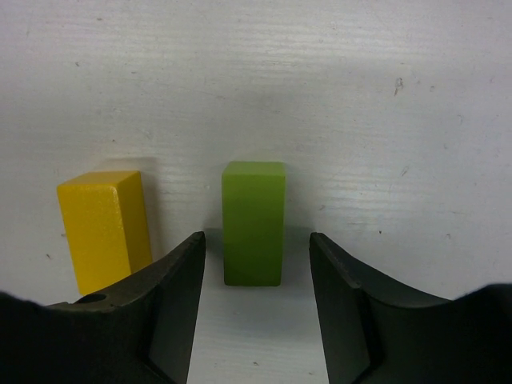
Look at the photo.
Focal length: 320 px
In which direction and by how much should the end effector translate sideways to align with the green block at x=253, y=186? Report lengths in m.
Left by 0.002 meters
Left or right: which way must the jaws travel to line up with the short yellow block at x=102, y=203?
Left
